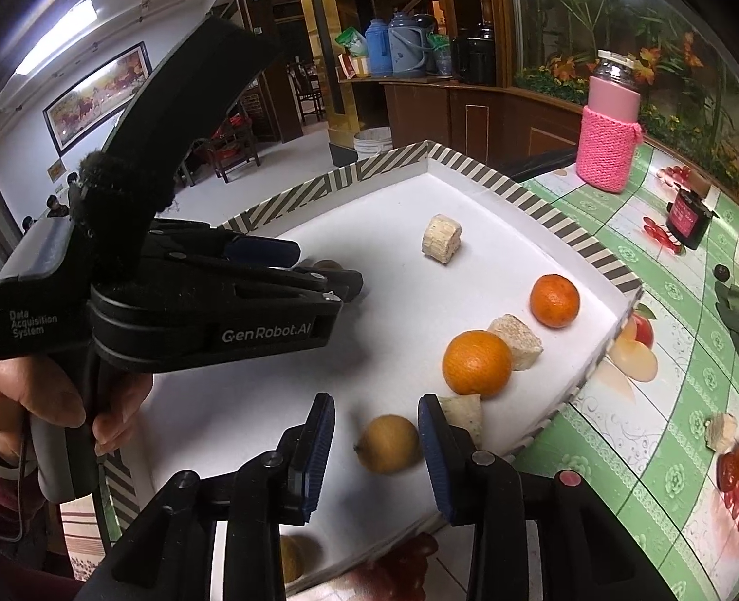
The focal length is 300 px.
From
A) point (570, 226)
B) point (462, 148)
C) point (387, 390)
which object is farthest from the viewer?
point (462, 148)

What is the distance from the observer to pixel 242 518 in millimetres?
49

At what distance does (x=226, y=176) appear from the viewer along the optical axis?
8.524 feet

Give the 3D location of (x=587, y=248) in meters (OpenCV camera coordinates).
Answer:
(0.147, -0.039, 0.163)

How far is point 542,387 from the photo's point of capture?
13.7 cm

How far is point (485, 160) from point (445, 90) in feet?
1.28

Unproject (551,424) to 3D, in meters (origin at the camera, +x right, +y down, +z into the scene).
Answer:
(0.096, 0.063, 0.126)

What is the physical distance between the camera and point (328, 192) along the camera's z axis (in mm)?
233

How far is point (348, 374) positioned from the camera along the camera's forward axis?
157 mm

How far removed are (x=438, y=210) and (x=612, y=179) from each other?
9.95 inches

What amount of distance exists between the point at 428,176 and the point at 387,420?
0.23 metres

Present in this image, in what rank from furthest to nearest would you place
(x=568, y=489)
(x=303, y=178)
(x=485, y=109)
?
(x=303, y=178), (x=485, y=109), (x=568, y=489)

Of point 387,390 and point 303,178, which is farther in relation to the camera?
point 303,178

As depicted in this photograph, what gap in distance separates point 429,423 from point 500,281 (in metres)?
0.12

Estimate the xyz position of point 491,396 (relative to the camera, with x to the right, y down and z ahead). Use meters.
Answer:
(0.063, 0.048, 0.138)

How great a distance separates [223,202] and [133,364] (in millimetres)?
2637

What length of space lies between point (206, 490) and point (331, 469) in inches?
2.93

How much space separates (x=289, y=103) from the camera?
2976 mm

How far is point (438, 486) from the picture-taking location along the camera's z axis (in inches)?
2.88

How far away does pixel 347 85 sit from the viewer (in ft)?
5.10

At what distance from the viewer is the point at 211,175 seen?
9.577 feet

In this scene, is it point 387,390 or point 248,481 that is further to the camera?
point 387,390
